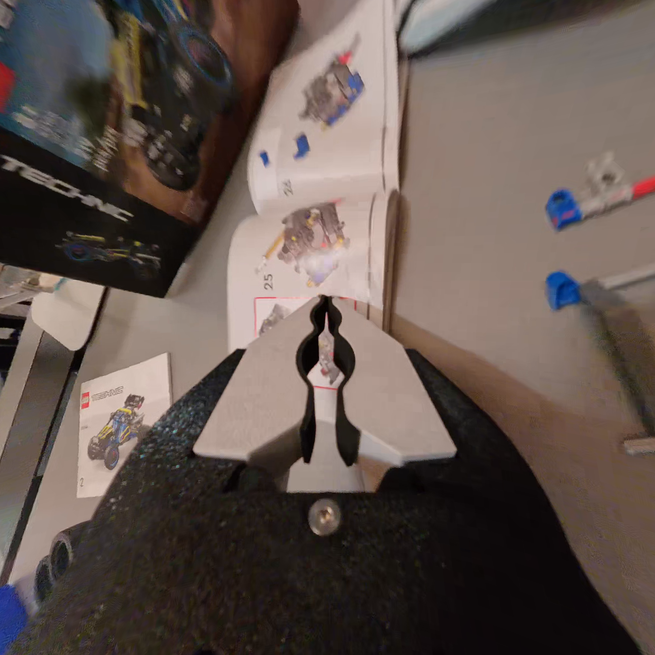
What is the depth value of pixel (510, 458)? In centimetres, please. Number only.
6.4

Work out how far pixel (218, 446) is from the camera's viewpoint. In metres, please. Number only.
0.066

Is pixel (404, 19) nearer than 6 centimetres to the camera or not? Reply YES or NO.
NO

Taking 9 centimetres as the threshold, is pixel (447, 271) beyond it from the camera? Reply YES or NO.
YES

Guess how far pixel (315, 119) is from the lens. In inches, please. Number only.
7.2

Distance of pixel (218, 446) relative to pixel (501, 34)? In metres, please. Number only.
0.235

